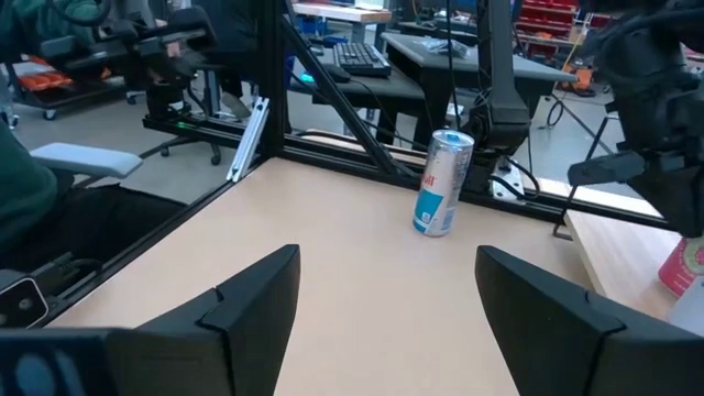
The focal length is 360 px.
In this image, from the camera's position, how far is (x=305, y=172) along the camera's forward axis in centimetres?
64.4

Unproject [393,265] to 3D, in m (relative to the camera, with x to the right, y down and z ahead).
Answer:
(0.046, 0.083, 0.450)

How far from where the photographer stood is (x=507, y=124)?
522mm

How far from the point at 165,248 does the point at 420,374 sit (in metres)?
0.324

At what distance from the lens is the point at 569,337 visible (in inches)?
2.61

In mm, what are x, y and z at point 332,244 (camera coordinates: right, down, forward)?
(-32, 59, 473)

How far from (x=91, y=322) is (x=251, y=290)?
35.0cm

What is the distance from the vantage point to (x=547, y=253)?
506mm

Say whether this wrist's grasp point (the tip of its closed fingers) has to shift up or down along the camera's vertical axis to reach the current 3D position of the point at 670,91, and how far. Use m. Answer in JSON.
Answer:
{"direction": "up", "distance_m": 0.111}

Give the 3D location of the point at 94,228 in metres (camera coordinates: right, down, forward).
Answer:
(-0.401, 0.043, 0.538)

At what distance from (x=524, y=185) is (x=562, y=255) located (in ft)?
0.543

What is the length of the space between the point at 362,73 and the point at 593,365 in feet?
3.577

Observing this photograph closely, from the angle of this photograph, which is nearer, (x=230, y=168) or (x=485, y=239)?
(x=485, y=239)

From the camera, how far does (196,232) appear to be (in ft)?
1.519

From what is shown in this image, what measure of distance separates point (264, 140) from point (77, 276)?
1.236ft

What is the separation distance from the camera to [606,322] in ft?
0.203

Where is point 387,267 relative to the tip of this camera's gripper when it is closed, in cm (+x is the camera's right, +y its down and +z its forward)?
(2.8, 6.6, 33.5)

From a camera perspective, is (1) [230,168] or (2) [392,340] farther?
(1) [230,168]

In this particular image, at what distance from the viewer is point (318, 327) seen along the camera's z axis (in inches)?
13.95

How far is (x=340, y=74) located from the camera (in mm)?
1019

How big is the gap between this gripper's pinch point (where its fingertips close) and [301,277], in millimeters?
320

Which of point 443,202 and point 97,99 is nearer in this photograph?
point 443,202

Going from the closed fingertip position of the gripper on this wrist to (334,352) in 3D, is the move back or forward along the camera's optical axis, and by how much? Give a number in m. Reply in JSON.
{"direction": "forward", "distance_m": 0.222}

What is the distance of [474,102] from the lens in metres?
0.551

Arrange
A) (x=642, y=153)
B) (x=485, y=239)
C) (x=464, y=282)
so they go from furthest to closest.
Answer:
1. (x=485, y=239)
2. (x=464, y=282)
3. (x=642, y=153)

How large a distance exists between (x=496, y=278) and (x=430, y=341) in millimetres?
292

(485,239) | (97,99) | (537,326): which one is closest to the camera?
(537,326)
